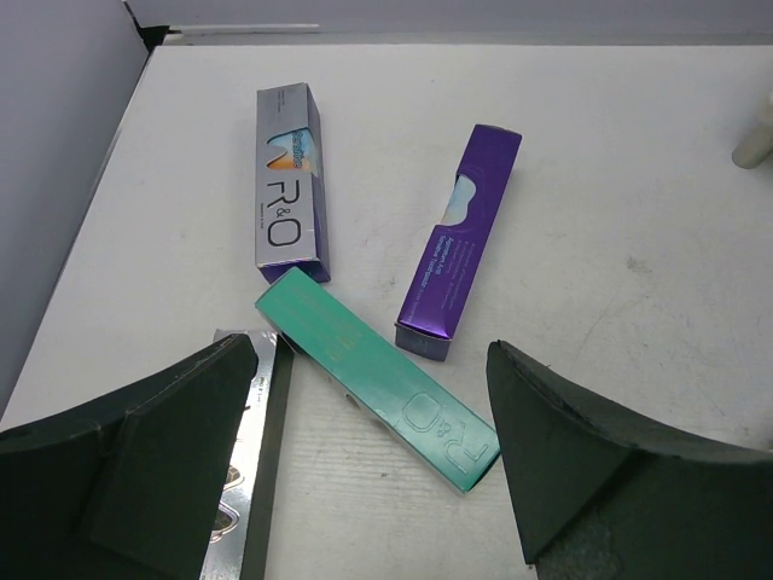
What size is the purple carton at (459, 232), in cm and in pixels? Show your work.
True size ~ 19.2 cm
Opposite edges: (416, 353), (497, 127)
Size in pixels = sqrt((497 - 416)**2 + (353 - 127)**2) = 240 px
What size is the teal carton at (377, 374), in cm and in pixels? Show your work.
True size ~ 18.3 cm
Opposite edges: (272, 286), (487, 468)
Size in pixels = sqrt((487 - 272)**2 + (468 - 286)**2) = 282 px
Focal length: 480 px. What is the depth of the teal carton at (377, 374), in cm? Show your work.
Depth = focal length * true size / size in pixels = 480 * 18.3 / 282 = 31.1 cm
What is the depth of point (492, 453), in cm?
27.6
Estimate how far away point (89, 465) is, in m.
0.069
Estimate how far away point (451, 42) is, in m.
0.509
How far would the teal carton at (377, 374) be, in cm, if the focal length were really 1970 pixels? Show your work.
Depth = focal length * true size / size in pixels = 1970 * 18.3 / 282 = 127.8 cm
